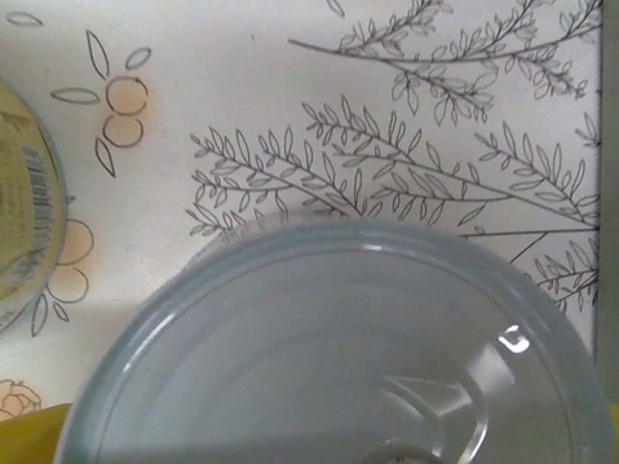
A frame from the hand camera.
From the viewpoint of this photo, point 434,441 is 2.7 inches away.
From the viewpoint of this photo, point 191,194 is 4.7 inches away.
From the viewpoint of this photo, point 474,176 is 5.1 inches away.
From the viewpoint of this photo, point 570,252 is 5.3 inches away.
From the viewpoint of this photo, point 9,226 is 3.6 inches away.
